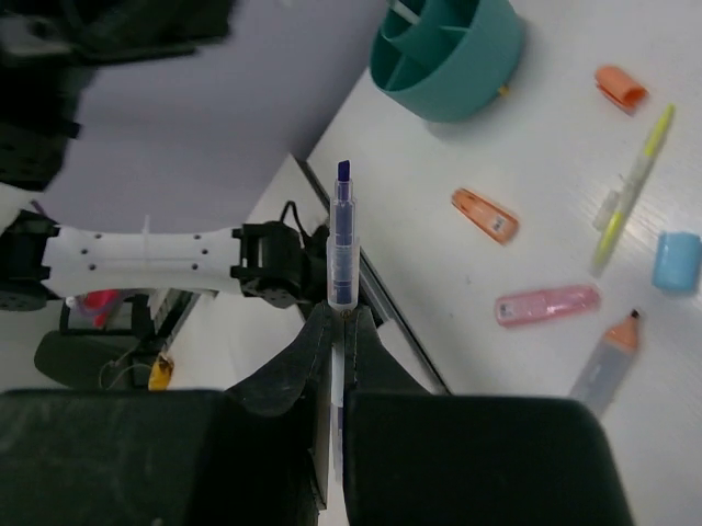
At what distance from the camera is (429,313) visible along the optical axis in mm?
459

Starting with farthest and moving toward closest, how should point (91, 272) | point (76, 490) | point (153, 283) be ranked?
point (153, 283)
point (91, 272)
point (76, 490)

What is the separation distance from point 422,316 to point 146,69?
507 millimetres

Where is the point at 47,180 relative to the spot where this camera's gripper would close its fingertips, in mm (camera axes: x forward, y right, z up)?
(131, -200, 72)

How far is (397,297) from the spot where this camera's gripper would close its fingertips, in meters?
0.353

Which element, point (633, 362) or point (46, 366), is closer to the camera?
point (633, 362)

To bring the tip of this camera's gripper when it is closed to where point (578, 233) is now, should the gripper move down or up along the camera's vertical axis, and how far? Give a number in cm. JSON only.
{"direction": "up", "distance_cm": 4.1}

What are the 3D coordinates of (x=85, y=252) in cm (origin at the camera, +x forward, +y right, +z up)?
(43.4, -28.1, 0.8)

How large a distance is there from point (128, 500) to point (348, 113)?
0.683 metres

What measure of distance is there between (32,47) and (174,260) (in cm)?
33.1

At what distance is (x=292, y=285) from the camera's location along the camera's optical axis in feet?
1.573

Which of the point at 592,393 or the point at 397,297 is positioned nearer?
the point at 592,393

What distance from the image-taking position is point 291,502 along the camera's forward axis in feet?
0.201

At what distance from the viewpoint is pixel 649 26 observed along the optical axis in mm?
361

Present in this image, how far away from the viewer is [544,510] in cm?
2.8

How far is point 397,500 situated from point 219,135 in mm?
737

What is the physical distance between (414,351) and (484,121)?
260mm

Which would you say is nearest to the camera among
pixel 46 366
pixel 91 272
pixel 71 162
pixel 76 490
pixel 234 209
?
pixel 76 490

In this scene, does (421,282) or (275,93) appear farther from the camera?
(275,93)

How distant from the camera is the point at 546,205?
39.1cm

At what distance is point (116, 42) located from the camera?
14.6 centimetres

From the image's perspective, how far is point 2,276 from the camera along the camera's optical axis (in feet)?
1.329

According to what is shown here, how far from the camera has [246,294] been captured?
0.495 m

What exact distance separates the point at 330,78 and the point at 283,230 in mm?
342

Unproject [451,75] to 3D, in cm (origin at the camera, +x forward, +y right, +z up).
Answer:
(40.6, 8.6, 17.6)

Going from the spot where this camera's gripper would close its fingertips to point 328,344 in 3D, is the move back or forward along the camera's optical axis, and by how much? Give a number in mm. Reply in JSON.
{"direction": "back", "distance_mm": 42}

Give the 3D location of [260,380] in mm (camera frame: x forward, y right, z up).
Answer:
(82, -19, -23)
